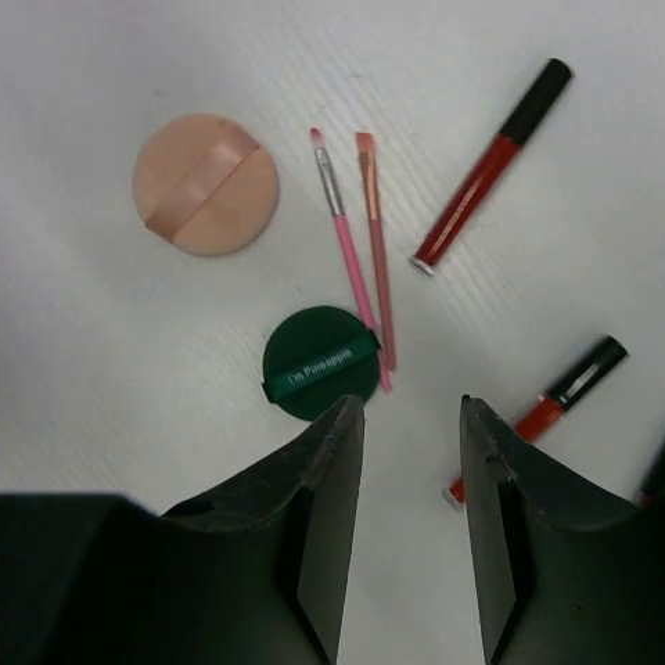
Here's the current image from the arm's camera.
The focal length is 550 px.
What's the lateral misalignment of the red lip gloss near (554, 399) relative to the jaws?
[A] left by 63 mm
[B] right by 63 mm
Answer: [B]
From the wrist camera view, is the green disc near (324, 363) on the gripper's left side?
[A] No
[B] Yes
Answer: [B]
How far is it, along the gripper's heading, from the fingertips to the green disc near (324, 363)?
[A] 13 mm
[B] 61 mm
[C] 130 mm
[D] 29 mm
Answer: [B]
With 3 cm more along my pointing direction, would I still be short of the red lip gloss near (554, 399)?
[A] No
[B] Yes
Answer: [B]
